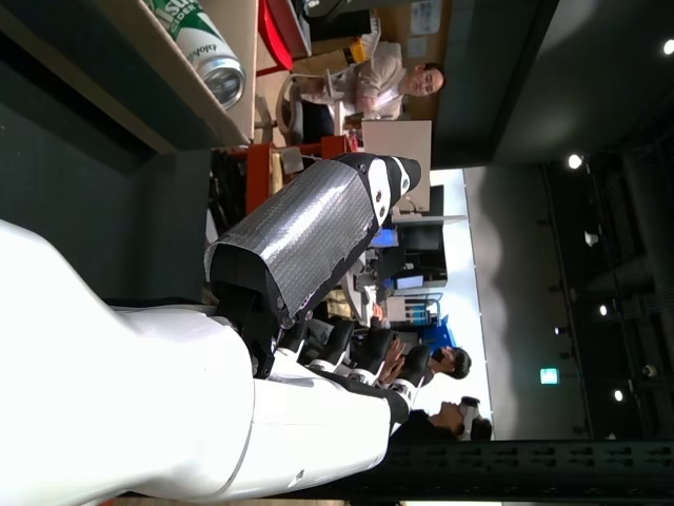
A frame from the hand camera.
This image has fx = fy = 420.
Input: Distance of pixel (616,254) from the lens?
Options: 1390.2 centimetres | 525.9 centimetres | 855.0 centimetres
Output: 525.9 centimetres
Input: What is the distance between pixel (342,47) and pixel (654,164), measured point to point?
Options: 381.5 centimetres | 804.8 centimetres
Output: 381.5 centimetres
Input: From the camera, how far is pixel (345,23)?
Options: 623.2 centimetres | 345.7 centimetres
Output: 345.7 centimetres
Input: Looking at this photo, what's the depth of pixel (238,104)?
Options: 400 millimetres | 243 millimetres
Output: 400 millimetres
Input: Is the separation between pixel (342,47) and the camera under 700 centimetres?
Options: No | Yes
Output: Yes
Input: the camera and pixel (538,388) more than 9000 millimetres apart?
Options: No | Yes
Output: No
